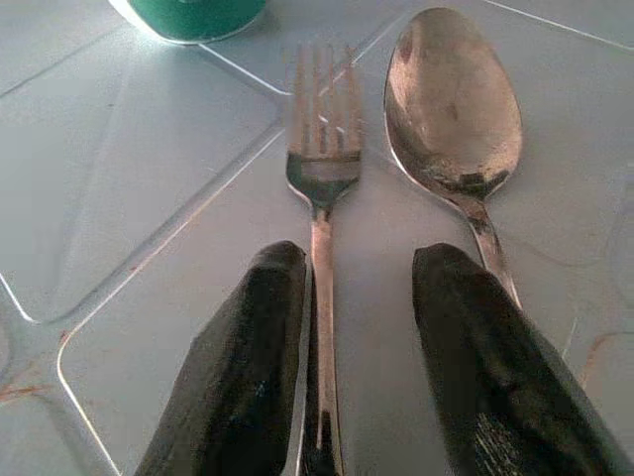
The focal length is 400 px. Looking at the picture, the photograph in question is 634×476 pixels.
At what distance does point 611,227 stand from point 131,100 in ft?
0.55

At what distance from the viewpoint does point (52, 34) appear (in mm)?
187

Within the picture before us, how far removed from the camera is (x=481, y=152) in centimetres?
11.7

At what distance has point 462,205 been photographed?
114mm

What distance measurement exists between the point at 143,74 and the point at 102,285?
9.7cm

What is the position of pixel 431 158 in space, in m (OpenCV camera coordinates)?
(0.033, -0.021, 0.118)

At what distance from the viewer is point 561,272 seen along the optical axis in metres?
0.10

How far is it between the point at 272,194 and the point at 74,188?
66 mm

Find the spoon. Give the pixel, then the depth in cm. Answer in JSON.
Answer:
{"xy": [453, 100], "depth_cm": 12.0}

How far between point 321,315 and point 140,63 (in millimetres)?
138

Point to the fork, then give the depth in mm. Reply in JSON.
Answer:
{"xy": [322, 188], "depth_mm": 121}

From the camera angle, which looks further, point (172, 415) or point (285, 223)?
point (285, 223)

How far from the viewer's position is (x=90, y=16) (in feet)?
0.64

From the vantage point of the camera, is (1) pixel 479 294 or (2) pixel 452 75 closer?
(1) pixel 479 294

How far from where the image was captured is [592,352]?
0.09 m

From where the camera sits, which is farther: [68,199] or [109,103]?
[109,103]

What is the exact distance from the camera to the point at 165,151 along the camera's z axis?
0.449ft

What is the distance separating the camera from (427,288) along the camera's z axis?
3.75 inches

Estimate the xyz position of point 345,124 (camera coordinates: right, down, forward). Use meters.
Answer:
(0.009, -0.036, 0.137)
